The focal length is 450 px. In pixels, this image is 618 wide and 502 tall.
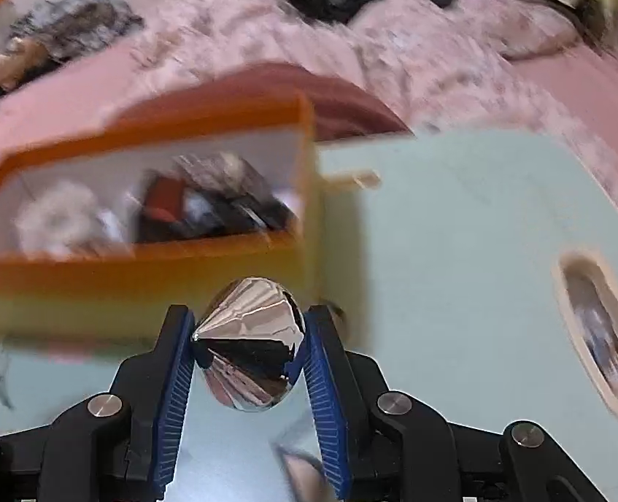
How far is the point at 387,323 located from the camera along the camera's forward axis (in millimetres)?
217

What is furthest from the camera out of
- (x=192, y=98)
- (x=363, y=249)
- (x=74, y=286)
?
(x=192, y=98)

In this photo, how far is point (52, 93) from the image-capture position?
1.03 m

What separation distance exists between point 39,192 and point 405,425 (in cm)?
33.5

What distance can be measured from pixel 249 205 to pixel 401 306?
97mm

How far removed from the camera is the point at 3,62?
1.10 meters

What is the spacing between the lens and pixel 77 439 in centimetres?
6.3

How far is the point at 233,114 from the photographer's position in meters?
0.27

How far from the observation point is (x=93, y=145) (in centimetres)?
28.2

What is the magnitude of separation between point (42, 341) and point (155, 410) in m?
0.20

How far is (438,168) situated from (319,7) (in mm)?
824

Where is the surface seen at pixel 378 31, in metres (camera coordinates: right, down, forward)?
(0.145, -0.417, 0.788)

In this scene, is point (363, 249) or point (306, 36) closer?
point (363, 249)

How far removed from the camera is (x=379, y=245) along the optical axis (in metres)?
0.26

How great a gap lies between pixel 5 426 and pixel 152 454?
191mm

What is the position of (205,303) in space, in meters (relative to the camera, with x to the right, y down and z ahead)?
(-0.045, 0.024, 0.194)

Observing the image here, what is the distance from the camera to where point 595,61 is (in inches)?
30.10

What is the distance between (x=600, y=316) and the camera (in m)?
0.20

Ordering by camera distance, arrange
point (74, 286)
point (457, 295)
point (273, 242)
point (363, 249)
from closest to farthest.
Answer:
point (273, 242) → point (74, 286) → point (457, 295) → point (363, 249)

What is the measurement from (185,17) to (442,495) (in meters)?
1.12

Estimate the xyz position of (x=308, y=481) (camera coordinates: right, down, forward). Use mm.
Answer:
(2, 93, 164)

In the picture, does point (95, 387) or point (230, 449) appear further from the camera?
point (95, 387)

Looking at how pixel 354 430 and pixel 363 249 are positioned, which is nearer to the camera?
pixel 354 430
